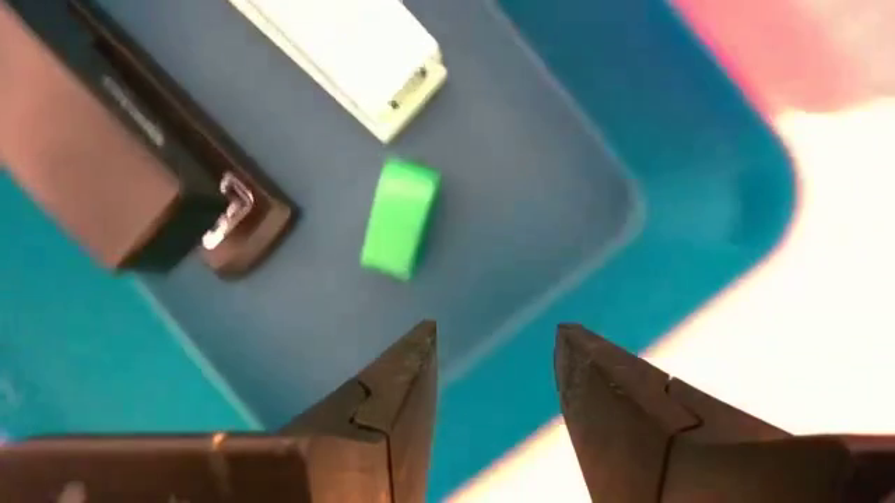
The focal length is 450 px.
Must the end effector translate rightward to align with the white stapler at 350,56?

no

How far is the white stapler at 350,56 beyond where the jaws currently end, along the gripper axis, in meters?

It's 0.043m.

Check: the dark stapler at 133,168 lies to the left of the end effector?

yes

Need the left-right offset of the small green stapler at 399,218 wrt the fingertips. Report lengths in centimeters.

Roughly 2.7cm to the left.

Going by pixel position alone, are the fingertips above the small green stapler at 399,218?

No.

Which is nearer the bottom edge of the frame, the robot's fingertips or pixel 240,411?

Pixel 240,411 is closer to the bottom edge than the robot's fingertips.

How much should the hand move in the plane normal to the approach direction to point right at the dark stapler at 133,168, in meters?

Move 0.090m to the left and 0.038m up.

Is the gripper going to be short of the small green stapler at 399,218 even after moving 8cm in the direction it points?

no

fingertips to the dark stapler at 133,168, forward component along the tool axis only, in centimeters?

Close to 1.7cm.

